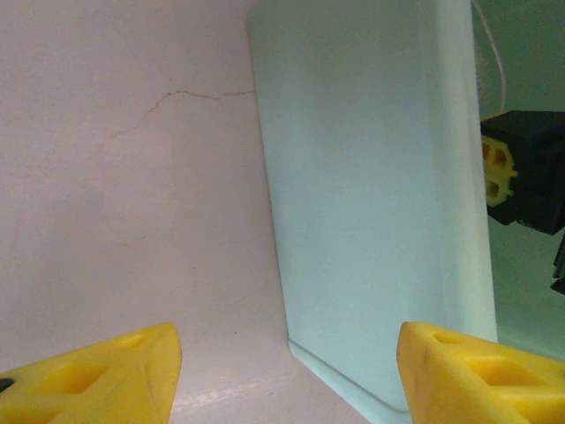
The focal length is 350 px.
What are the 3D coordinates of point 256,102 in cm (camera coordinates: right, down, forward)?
(-2.2, -9.0, 28.6)

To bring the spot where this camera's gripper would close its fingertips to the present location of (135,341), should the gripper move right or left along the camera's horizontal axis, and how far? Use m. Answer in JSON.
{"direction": "left", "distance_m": 0.036}

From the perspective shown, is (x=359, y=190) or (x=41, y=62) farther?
(x=41, y=62)

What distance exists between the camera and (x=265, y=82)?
263mm

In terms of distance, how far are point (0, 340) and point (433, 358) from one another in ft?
0.788

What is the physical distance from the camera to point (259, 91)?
27.8 cm

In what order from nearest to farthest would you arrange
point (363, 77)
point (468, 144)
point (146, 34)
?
point (468, 144)
point (363, 77)
point (146, 34)

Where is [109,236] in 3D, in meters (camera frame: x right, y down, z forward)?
(-0.116, 0.017, 0.232)

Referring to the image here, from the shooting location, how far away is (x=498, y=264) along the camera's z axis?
32.9cm

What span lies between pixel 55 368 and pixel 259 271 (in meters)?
0.221

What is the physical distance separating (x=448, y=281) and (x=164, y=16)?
0.254 m

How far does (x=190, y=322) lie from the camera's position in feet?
0.848

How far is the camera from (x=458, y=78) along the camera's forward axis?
113mm

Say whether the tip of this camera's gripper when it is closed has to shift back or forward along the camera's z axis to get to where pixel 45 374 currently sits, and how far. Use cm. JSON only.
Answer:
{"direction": "back", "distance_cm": 2.8}

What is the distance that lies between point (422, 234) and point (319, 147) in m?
0.087

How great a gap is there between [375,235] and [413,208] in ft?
0.099

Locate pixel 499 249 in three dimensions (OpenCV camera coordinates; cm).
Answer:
(20.8, 3.7, 33.0)

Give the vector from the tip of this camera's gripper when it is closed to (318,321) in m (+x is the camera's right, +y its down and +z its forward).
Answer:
(0.023, 0.040, 0.145)

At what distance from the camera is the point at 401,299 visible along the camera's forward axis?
15.2 centimetres

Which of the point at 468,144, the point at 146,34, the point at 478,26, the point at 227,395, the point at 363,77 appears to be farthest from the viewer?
the point at 478,26

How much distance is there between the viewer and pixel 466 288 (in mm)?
118

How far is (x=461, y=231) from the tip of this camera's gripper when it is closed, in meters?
0.069

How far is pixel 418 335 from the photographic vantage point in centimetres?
8.1

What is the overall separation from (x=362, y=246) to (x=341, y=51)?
9.6cm

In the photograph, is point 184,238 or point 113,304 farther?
point 184,238

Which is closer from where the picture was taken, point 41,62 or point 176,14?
point 41,62

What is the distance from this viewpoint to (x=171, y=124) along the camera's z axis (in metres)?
0.252
